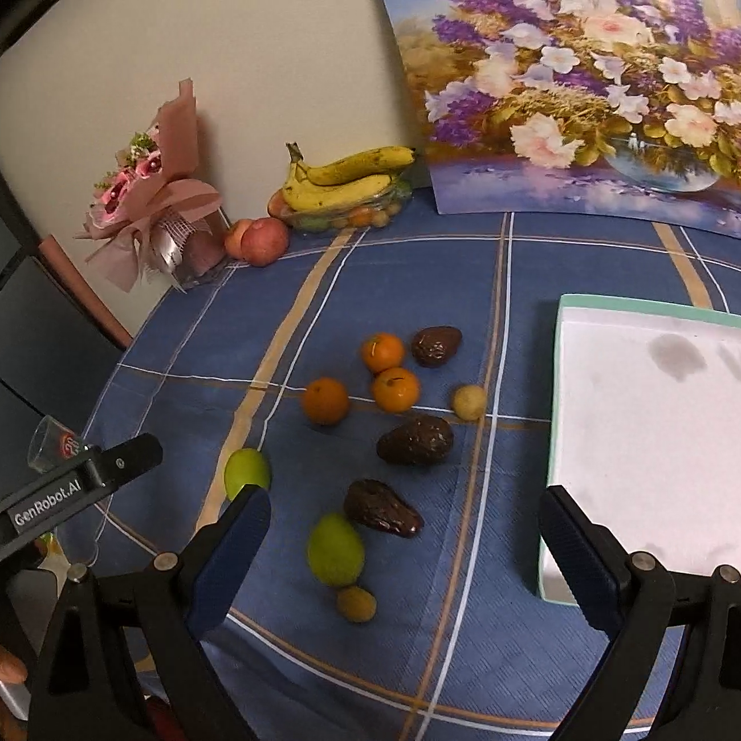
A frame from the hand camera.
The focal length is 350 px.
Which way, right or left in the image, would the pink bouquet at (x=150, y=209) be shoved if the dark wrinkled avocado at (x=423, y=441) were pushed straight into it? left
Suppose the dark wrinkled avocado at (x=423, y=441) is rotated so it points at the pink bouquet at (x=150, y=209). Does it then point right or left in the camera's view? left
For the dark wrinkled avocado at (x=423, y=441) and the pink bouquet at (x=150, y=209) to be equally far from the camera by moving only the dark wrinkled avocado at (x=423, y=441), should the dark wrinkled avocado at (x=423, y=441) go toward the camera or away from the camera? away from the camera
Of the statements the pink bouquet at (x=150, y=209) is nearer or the dark wrinkled avocado at (x=423, y=441) is nearer, regarding closeness to the lens, which one is an error? the pink bouquet is nearer
If the goal is to get the tray at (x=695, y=436) nearer the photo's vertical midline, should I tap its right or left side? right
